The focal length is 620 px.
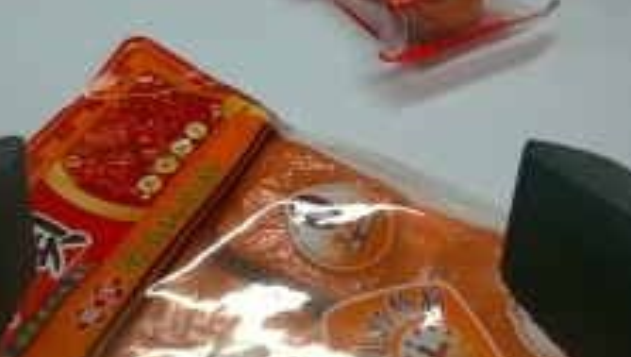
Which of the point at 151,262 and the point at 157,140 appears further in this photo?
the point at 157,140

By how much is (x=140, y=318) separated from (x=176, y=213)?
0.05 meters

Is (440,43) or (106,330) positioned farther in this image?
(440,43)

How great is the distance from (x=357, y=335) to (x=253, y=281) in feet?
0.12

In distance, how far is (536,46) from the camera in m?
0.35

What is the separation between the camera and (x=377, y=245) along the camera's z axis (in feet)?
0.70

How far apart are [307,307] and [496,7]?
0.717ft

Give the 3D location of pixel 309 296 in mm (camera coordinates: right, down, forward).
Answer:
(-2, 38, 198)

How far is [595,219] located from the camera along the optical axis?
85mm

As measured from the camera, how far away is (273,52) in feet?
1.00

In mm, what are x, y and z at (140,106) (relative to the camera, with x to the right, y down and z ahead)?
(-76, -31, 260)

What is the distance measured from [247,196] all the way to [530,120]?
154mm

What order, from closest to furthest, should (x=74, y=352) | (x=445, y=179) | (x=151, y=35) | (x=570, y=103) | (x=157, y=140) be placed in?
1. (x=74, y=352)
2. (x=157, y=140)
3. (x=445, y=179)
4. (x=151, y=35)
5. (x=570, y=103)

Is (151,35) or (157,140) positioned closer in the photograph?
(157,140)

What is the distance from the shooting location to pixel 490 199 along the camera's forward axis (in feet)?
0.87

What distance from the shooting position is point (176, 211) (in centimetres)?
21.8

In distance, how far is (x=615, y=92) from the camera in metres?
0.33

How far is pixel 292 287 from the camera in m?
0.20

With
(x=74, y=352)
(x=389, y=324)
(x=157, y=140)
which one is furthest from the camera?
(x=157, y=140)

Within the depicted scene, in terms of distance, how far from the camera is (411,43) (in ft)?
1.00

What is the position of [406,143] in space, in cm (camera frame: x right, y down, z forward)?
(3.9, -1.5, 28.0)

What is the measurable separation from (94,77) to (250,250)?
123 millimetres

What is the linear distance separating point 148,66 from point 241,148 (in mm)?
67
